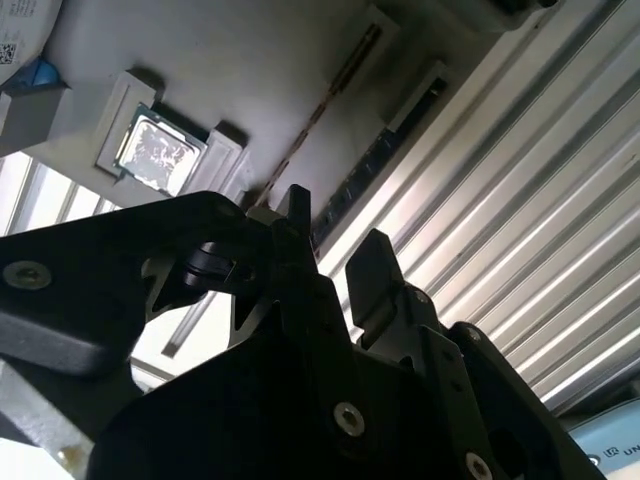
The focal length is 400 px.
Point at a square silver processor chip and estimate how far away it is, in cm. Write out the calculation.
Pixel: (158, 154)
Opposite edges: (127, 134), (191, 174)
Size in the image = √((191 - 127)² + (174 - 134)²) = 75 px
Actual size ≈ 3.6 cm
Depth = focal length · actual size / size in the image = 400 · 3.6 / 75 = 19.2 cm
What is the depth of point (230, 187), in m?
0.21
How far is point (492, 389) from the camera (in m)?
0.10
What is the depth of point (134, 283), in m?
0.07
